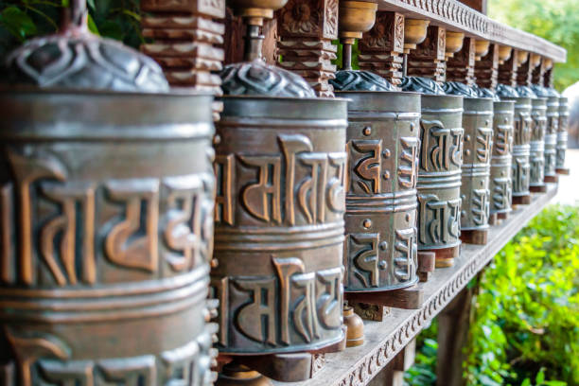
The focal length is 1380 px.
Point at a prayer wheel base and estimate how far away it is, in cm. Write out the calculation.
Position in the image: (390, 298)
Edge pixels: (344, 297), (423, 298)
Apparent span = √((423 − 344)² + (298 − 297)²) = 79 px
True span ≈ 11.9 cm
Distance = focal length × true span / apparent span = 1380 × 11.9 / 79 = 207.9 cm
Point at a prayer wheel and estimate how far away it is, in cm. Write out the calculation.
Position in the image: (380, 190)
Edge pixels: (378, 289), (382, 92)
Apparent span = √((382 − 378)² + (289 − 92)²) = 197 px
True span ≈ 27.8 cm
Distance = focal length × true span / apparent span = 1380 × 27.8 / 197 = 194.7 cm
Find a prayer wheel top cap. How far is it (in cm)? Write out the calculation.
Position in the image: (263, 80)
Edge pixels: (220, 75), (312, 89)
Apparent span = √((312 − 220)² + (89 − 75)²) = 93 px
True span ≈ 10.9 cm
Distance = focal length × true span / apparent span = 1380 × 10.9 / 93 = 161.7 cm
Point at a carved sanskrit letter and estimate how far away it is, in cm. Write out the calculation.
Position in the image: (25, 207)
Edge pixels: (23, 282), (34, 154)
Apparent span = √((34 − 23)² + (282 − 154)²) = 128 px
True span ≈ 11.8 cm
Distance = focal length × true span / apparent span = 1380 × 11.8 / 128 = 127.2 cm
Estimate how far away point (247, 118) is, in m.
1.562
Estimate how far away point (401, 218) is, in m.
1.980
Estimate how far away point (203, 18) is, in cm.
151.7
